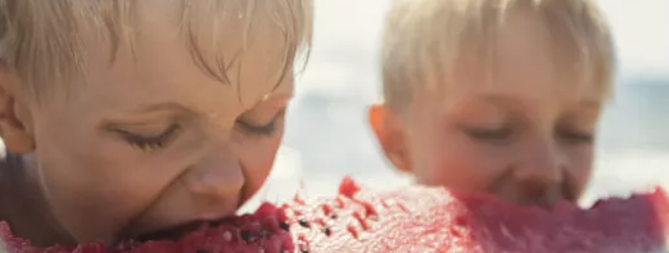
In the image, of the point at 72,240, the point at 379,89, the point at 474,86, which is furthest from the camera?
the point at 379,89

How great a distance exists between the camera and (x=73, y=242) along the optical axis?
78.9 inches

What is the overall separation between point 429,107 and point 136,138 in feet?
3.52

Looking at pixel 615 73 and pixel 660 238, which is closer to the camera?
pixel 660 238

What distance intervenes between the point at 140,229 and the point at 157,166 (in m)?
0.19

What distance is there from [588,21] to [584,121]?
0.28m

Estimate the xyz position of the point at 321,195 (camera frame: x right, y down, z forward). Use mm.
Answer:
(-30, 164, 2286)

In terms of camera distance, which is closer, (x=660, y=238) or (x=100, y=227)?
(x=100, y=227)

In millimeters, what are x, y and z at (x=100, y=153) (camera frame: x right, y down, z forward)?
(-410, 48, 1731)

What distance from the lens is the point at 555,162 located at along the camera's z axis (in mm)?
2429

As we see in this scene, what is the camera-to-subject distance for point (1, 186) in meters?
2.10

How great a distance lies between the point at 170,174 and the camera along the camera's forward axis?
1742mm

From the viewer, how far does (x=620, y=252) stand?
2125 millimetres

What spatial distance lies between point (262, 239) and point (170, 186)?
0.24m

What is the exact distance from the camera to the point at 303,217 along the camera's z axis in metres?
2.11

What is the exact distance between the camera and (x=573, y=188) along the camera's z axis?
2.51 m

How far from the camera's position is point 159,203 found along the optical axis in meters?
1.81

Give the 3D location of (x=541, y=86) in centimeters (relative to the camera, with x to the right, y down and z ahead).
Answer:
(53, -10, 246)

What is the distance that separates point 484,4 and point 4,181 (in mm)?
1275

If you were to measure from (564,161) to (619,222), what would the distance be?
0.26 m

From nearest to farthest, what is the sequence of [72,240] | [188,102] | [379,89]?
[188,102], [72,240], [379,89]

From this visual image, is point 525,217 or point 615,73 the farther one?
point 615,73

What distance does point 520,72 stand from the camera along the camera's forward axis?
2.48 metres
